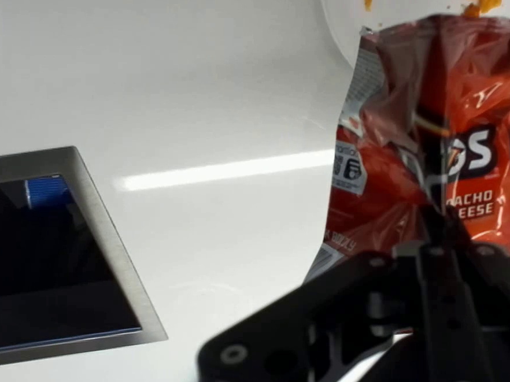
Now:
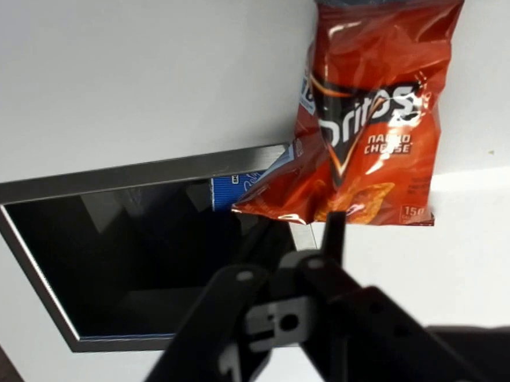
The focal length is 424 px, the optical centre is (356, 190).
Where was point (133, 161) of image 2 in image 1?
out of view
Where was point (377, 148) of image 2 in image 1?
moved
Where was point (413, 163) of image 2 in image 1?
moved
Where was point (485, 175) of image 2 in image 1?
[281, 172]
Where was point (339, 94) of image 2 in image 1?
moved
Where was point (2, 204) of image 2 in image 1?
out of view
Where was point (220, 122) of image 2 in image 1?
out of view
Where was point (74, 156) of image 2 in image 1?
out of view
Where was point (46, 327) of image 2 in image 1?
out of view
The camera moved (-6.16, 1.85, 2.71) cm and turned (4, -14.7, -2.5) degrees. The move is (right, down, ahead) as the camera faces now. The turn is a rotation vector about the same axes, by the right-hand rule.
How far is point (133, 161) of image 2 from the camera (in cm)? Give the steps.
In image 1: out of view, so can't triangulate
Estimated depth ≈ 32.8 cm
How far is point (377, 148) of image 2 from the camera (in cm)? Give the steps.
In image 1: it moved, so can't triangulate
Estimated depth ≈ 25.4 cm
